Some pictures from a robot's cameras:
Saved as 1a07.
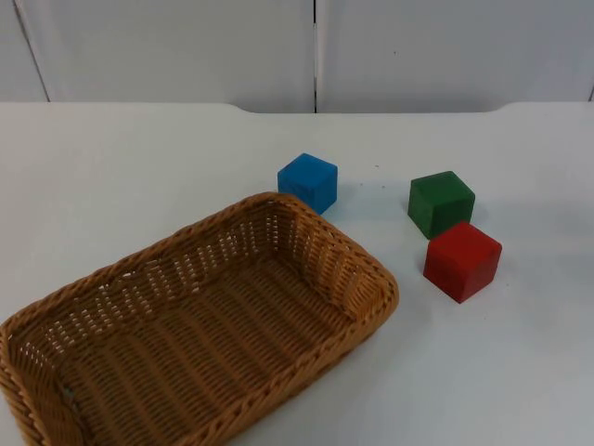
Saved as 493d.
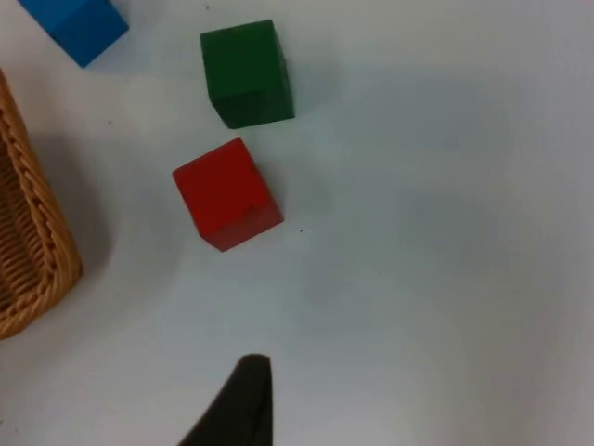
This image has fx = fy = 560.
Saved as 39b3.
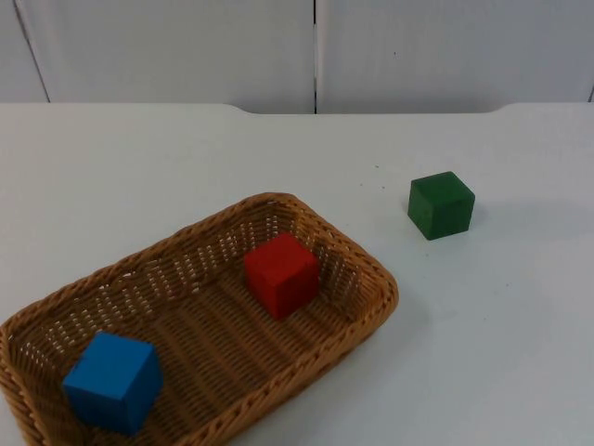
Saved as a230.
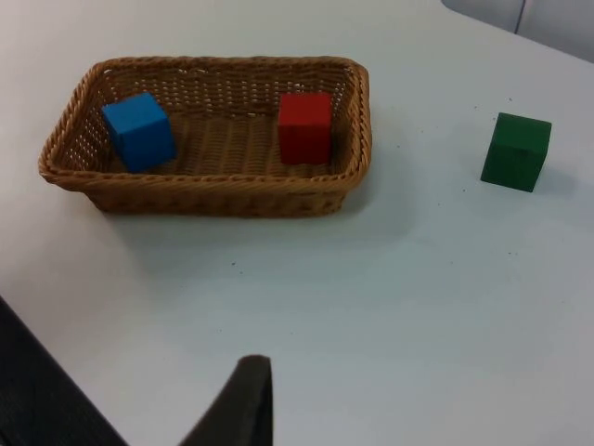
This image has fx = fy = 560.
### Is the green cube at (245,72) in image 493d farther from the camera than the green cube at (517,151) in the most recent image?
No.

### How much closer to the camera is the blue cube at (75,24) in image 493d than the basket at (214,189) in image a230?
0.073 m.

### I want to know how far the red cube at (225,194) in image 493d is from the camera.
0.349 m.

